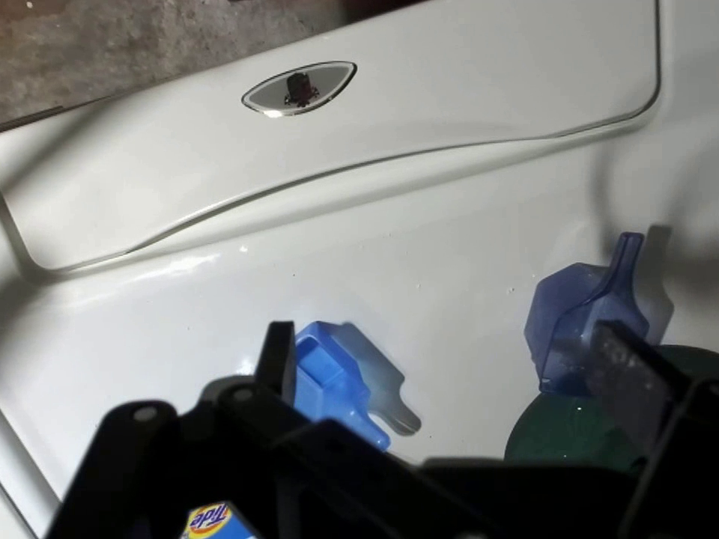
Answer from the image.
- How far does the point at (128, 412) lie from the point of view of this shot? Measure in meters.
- 0.105 m
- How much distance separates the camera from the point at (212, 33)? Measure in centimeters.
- 126.3 cm
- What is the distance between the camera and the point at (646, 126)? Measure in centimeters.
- 41.8 cm
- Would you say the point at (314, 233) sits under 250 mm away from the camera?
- no
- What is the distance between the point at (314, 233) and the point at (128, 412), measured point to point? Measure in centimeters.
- 33.0 cm
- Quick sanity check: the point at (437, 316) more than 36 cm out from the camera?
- yes
